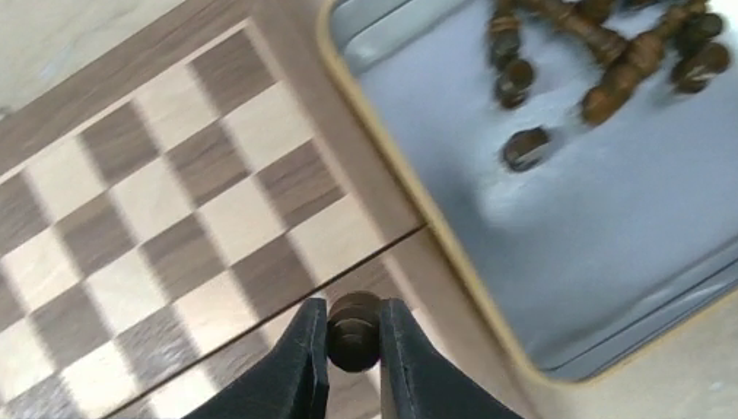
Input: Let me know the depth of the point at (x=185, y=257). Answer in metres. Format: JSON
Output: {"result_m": 0.280}
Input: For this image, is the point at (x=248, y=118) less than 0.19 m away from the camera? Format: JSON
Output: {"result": false}
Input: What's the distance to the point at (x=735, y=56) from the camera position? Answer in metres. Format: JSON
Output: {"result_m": 0.291}
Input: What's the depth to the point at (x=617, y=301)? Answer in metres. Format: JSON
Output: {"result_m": 0.285}
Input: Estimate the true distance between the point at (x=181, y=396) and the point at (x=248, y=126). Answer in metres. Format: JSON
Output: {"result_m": 0.123}
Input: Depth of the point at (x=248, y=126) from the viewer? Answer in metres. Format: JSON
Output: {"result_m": 0.284}
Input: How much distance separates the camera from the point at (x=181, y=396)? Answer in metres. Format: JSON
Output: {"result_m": 0.274}
